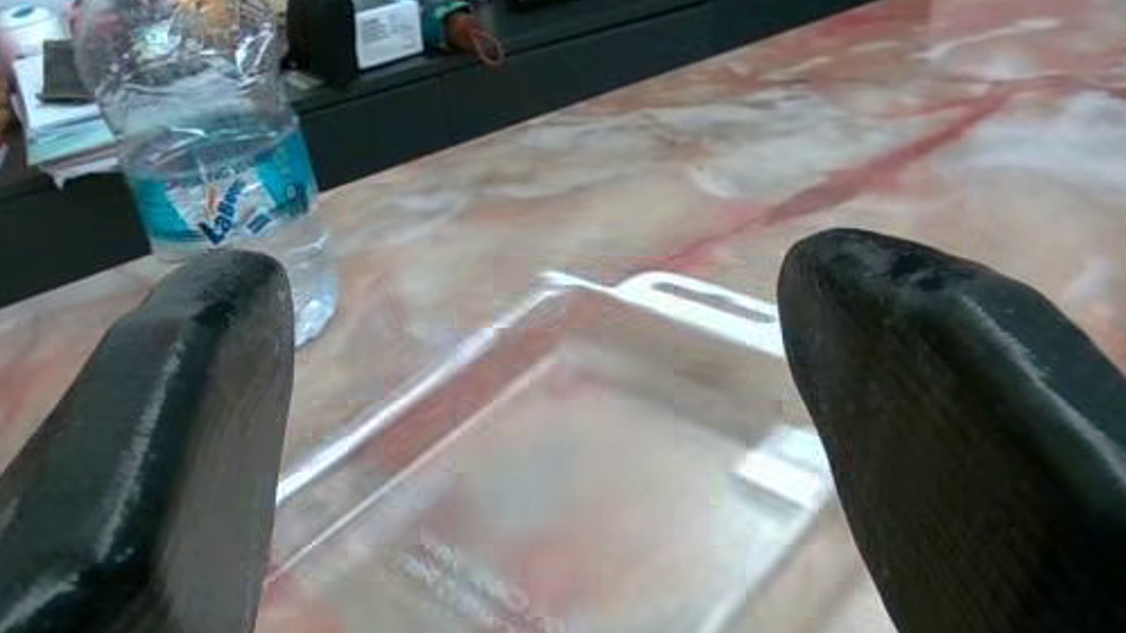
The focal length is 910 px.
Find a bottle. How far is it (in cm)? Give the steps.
Pixel: (177, 37)
Opposite edges: (111, 128), (280, 87)
Size in pixels = √((280 − 111)² + (128 − 87)²) = 174 px
Physical size ≈ 4.6 cm
Depth = focal length × physical size ÷ size in pixels = 910 × 4.6 ÷ 174 = 24.1 cm
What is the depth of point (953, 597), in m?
0.070
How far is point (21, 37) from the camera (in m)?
1.084
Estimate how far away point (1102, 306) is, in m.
0.234
